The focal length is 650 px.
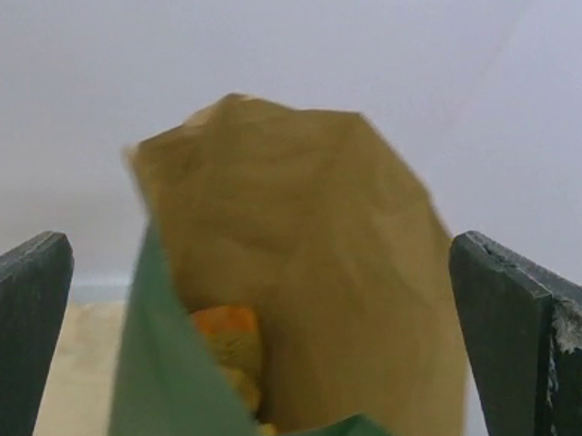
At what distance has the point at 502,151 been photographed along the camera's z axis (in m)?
0.658

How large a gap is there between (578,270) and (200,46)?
0.384 m

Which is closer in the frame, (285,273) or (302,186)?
(302,186)

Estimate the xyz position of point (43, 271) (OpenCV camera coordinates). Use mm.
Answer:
(-51, 11, 131)

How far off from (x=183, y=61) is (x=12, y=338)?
1.432 ft

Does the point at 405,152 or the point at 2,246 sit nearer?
the point at 2,246

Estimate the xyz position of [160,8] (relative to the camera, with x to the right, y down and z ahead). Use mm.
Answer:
(-100, -160, 477)

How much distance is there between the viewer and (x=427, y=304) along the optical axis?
0.342 meters

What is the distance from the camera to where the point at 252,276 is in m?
0.485

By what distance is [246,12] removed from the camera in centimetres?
50.9

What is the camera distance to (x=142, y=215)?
64.9 centimetres

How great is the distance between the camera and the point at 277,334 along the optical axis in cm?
49.1

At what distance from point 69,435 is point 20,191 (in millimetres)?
220

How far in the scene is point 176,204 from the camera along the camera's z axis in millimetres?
423

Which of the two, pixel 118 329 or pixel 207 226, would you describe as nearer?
pixel 207 226

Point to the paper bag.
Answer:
(277, 241)

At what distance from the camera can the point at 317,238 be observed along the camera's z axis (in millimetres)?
433

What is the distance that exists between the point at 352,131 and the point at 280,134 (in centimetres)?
4.3
